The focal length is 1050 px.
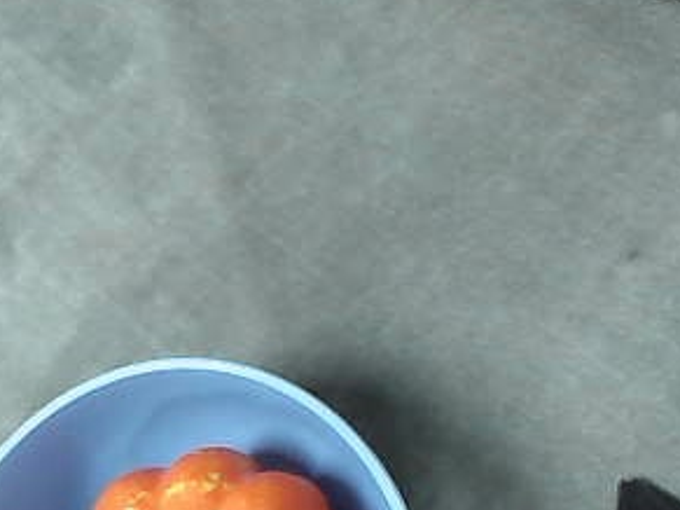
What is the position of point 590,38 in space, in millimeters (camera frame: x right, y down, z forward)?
(76, -66, 334)

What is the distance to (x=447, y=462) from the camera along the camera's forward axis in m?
0.300

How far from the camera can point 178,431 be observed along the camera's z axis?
298 millimetres

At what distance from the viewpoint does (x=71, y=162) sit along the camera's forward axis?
0.374 meters

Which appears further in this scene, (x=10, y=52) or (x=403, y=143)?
(x=10, y=52)

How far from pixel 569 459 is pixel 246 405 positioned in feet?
0.287

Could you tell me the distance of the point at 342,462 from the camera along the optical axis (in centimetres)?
27.1

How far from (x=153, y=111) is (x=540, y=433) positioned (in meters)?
0.175

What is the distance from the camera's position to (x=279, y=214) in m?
0.342

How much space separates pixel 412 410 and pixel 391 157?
8.2cm

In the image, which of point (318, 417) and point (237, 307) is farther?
point (237, 307)

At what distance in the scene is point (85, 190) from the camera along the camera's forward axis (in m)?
0.368

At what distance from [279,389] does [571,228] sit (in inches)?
4.16

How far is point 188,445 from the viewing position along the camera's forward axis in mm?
302

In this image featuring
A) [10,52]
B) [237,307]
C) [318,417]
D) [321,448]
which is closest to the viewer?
[318,417]

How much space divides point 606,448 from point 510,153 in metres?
0.093

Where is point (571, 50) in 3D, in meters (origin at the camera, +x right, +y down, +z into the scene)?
(0.070, -0.063, 0.335)

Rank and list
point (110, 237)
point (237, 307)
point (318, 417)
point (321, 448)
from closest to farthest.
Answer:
point (318, 417) → point (321, 448) → point (237, 307) → point (110, 237)

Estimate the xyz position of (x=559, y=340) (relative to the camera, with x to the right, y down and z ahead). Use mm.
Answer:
(61, 24, 303)

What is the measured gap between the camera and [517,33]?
0.342 m

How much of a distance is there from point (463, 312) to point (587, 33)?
96 mm

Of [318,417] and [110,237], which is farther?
[110,237]

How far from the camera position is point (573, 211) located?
0.316 m
